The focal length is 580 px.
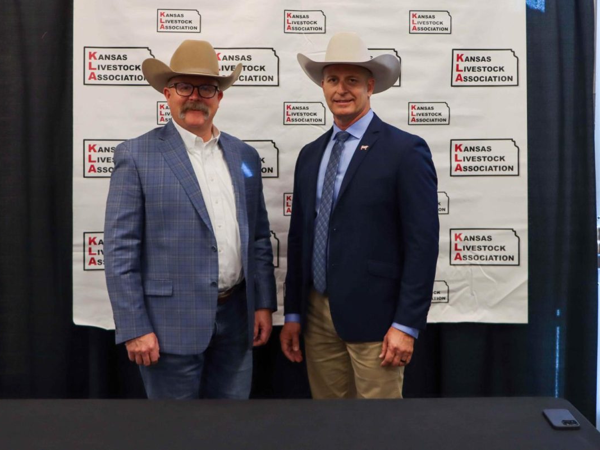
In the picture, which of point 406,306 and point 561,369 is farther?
point 561,369

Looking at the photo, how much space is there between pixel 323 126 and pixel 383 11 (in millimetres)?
546

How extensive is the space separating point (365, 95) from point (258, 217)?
56 cm

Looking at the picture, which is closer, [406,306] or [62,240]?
[406,306]

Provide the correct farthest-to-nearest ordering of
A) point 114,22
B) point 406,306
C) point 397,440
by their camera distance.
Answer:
point 114,22 → point 406,306 → point 397,440

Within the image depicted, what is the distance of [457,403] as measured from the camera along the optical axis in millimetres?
1283

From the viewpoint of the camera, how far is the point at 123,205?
1.77 meters

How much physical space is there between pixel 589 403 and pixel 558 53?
1527mm

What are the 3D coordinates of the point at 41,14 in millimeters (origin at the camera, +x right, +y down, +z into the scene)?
(-1078, -878, 2425)

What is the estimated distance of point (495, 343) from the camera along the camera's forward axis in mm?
2579

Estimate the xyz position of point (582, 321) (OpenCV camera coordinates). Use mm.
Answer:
(1229, 418, 2546)

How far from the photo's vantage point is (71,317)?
250 centimetres

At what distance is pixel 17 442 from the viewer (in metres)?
1.07

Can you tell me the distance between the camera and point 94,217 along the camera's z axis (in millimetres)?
2417

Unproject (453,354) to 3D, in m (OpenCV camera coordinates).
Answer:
(0.67, 0.57, 2.56)

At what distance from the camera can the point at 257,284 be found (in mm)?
2024

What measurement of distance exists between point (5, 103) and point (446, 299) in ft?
6.68

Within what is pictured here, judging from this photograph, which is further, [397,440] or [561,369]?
[561,369]

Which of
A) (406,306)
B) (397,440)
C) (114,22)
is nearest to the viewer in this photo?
(397,440)

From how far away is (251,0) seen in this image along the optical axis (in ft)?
7.98

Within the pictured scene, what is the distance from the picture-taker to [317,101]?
8.10 ft

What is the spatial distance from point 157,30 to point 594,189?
1.97m

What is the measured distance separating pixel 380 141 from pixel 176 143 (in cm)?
66
